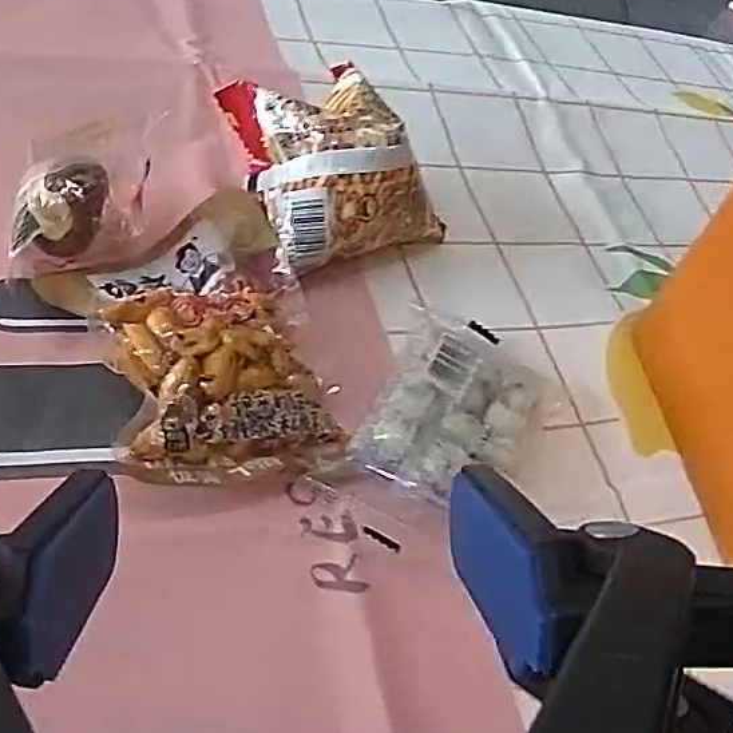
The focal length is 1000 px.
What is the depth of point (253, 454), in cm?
31.9
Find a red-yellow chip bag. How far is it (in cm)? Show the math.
Location: (335, 170)
Edge pixels: (260, 194), (405, 133)
Span in pixels = √((405 - 260)² + (194 - 133)²) = 157 px
Real span ≈ 6.0 cm
Depth = focal length × real span / span in pixels = 1000 × 6.0 / 157 = 38.2 cm
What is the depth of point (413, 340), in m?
0.36
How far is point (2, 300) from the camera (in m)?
0.34
